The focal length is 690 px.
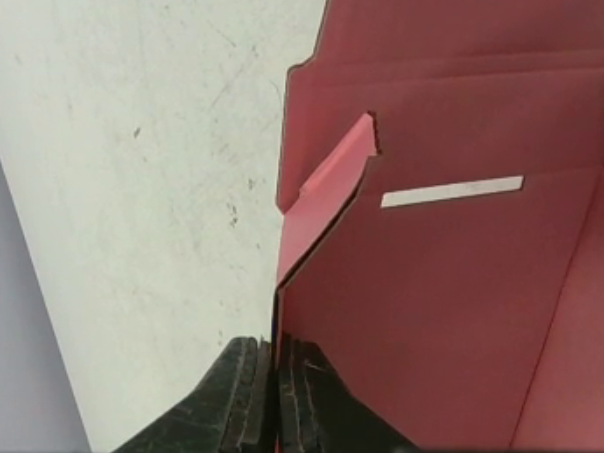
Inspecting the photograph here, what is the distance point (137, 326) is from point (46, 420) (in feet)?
1.09

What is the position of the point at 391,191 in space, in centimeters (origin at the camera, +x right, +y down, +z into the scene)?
(1.8, -0.7, 14.1)

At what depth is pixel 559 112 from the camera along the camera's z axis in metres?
0.14

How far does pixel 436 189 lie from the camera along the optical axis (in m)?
0.15

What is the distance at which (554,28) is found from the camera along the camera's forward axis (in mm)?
129

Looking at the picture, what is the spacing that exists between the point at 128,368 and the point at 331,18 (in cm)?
45.1

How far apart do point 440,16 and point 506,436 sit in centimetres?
12.9

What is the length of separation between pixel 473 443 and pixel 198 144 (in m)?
0.20

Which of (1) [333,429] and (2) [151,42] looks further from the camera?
(2) [151,42]

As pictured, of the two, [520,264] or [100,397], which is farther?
[100,397]

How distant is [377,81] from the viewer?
0.406ft

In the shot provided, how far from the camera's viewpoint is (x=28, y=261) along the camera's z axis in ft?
2.52

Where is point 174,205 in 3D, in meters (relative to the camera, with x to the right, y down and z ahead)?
(-0.070, -0.011, 0.376)

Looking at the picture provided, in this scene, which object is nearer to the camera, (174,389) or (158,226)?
(158,226)

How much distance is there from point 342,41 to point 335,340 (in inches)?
2.62

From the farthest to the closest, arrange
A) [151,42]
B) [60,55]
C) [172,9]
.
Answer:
[60,55], [151,42], [172,9]

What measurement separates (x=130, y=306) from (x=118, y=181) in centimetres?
9.4

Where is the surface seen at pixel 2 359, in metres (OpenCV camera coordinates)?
(-0.324, 0.144, 0.729)

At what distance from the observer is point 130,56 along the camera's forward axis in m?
0.38

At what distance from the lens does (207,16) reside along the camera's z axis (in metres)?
0.30

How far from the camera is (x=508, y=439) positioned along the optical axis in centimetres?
19.9

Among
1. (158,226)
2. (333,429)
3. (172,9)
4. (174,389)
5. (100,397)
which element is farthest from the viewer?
(100,397)

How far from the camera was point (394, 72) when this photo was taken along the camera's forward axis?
0.12 meters
